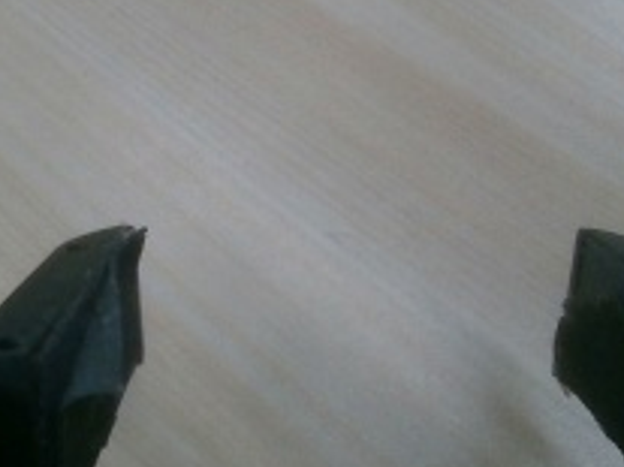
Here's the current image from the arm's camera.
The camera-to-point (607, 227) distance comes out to 14 centimeters.
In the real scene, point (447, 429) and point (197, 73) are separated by 10 centimeters, point to point.
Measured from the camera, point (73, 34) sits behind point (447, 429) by 4 centimeters.
